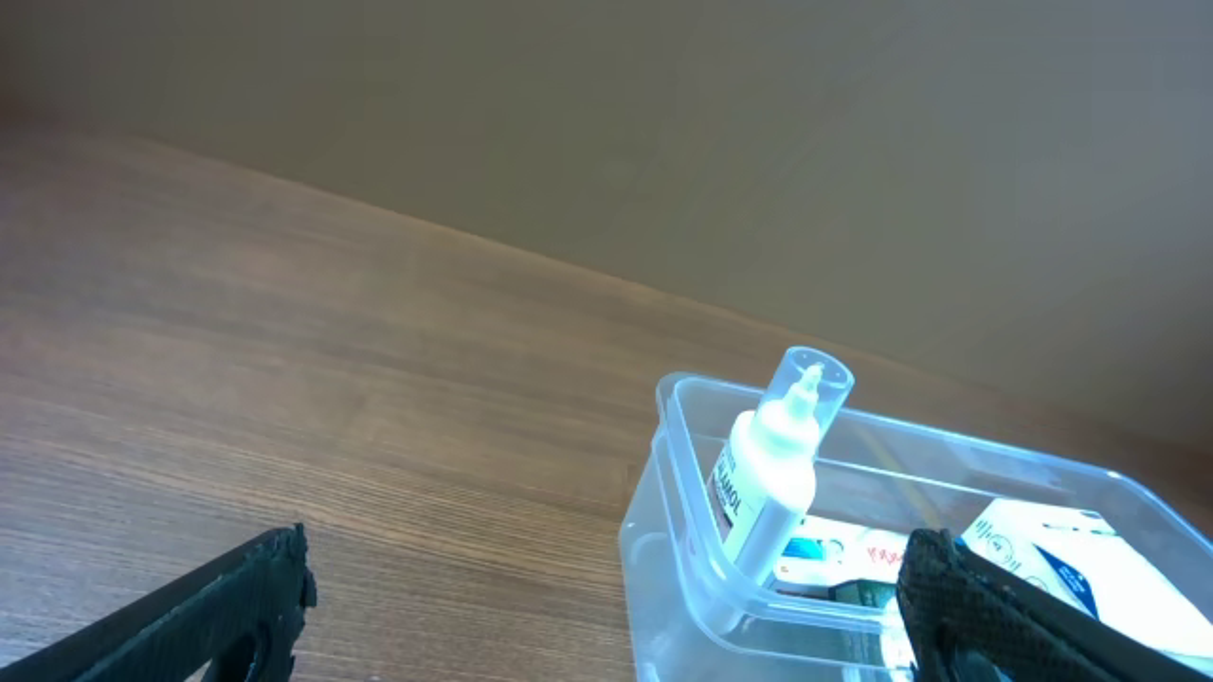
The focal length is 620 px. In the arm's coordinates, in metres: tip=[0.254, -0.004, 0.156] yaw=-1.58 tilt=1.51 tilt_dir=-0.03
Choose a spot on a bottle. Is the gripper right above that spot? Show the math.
Bottle: pixel (764, 476)
Going straight down, the gripper lands: below the image
Gap right in the image ~ 0.089 m
Gap up in the image ~ 0.120 m
Image right, in the arm's axes = (cos(yaw), sin(yaw)) = (cos(-1.58), sin(-1.58)) = (-0.009, -1.000)
Image up, in the arm's axes = (-sin(yaw), cos(yaw)) = (1.000, -0.009)
Move = gap right * image right + gap up * image up = 0.089 * (-0.009, -1.000) + 0.120 * (1.000, -0.009) = (0.119, -0.090) m
New position = tip + move = (0.254, -0.004) + (0.119, -0.090) = (0.373, -0.094) m
Distance to move = sqrt(0.119**2 + (-0.090)**2) = 0.149 m
Lined up (within 0.02 m)? 0.149 >= 0.02, so no
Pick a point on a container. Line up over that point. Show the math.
Container: pixel (912, 476)
Going straight down, the gripper lands: below the image
Gap right in the image ~ 0.222 m
Gap up in the image ~ 0.204 m
Image right, in the arm's axes = (cos(yaw), sin(yaw)) = (cos(-1.58), sin(-1.58)) = (-0.009, -1.000)
Image up, in the arm's axes = (-sin(yaw), cos(yaw)) = (1.000, -0.009)
Move = gap right * image right + gap up * image up = 0.222 * (-0.009, -1.000) + 0.204 * (1.000, -0.009) = (0.202, -0.224) m
New position = tip + move = (0.254, -0.004) + (0.202, -0.224) = (0.456, -0.228) m
Distance to move = sqrt(0.202**2 + (-0.224)**2) = 0.302 m
Lined up already (within 0.02 m)? 0.302 >= 0.02, so no
